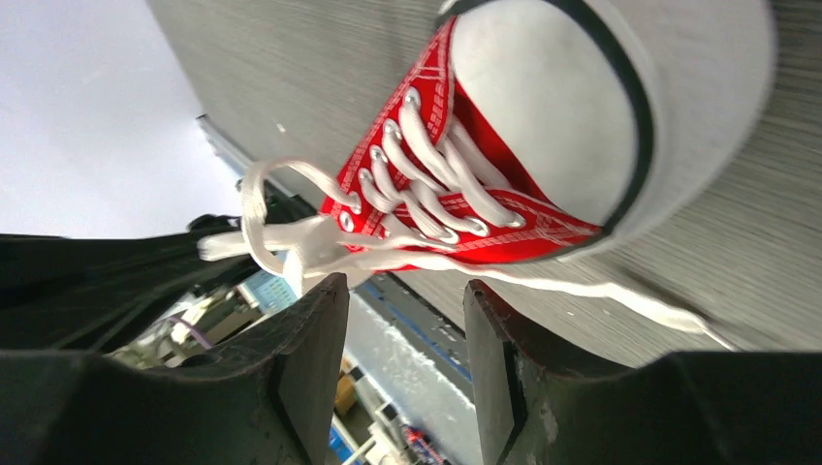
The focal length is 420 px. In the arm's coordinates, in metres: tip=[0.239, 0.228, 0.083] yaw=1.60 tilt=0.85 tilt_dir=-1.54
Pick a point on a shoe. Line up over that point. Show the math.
Shoe: at (569, 113)
Going straight down, the gripper lands at: (454, 245)
Error right in the picture ≈ 0.027 m
Error up in the picture ≈ 0.072 m
Picture right, in the arm's axes = (cos(yaw), sin(yaw)) = (cos(1.60), sin(1.60)) = (-0.029, 1.000)
Picture up, in the arm's axes = (-sin(yaw), cos(yaw)) = (-1.000, -0.029)
Move = error right * picture right + error up * picture up = 0.027 * (-0.029, 1.000) + 0.072 * (-1.000, -0.029) = (-0.073, 0.025) m
New position = tip + move = (0.239, 0.228) + (-0.073, 0.025) = (0.166, 0.253) m
Distance to move = sqrt((-0.073)^2 + 0.025^2) = 0.077 m
Lined up already (within 0.02 m)? 0.077 >= 0.02, so no
